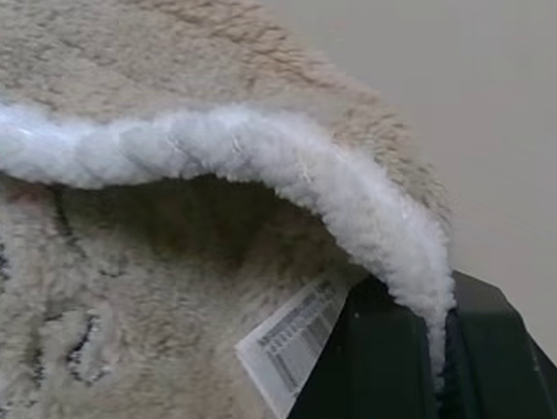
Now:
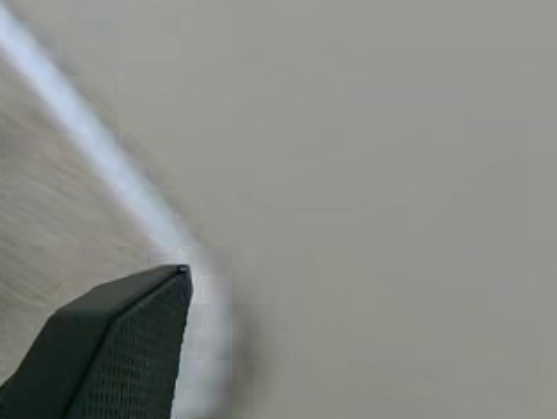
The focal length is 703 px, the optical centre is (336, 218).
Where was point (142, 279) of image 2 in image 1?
on the gripper
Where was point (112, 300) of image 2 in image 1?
on the gripper
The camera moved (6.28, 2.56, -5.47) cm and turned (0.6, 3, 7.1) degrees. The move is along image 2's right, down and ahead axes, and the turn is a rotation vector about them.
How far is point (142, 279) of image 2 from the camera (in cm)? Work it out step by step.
Same point in image 1: it moves with the camera, so can't triangulate
Depth by eye ≈ 9.5 cm
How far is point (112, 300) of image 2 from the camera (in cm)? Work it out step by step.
Same point in image 1: it moves with the camera, so can't triangulate
Depth by eye ≈ 8.2 cm
